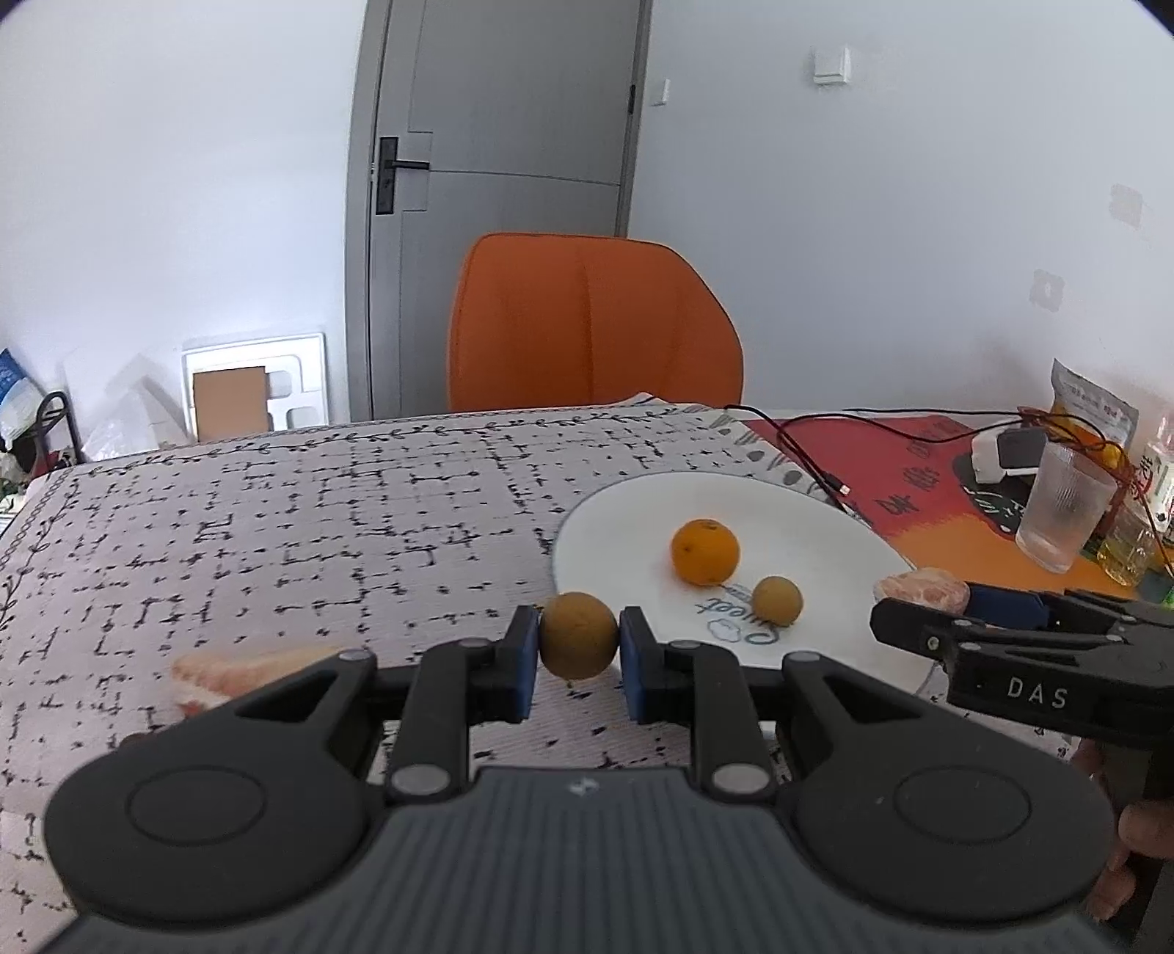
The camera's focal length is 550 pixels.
[request] To drag the patterned cloth seen at (397, 538) toward the middle of the image, which side of it do you hold, right or left?
[reply] right
[request] Should the photographer's focus distance for the bigger orange seen at (706, 551) be set nearer or farther compared with that for the brown fruit seen at (580, 634)?
[reply] farther
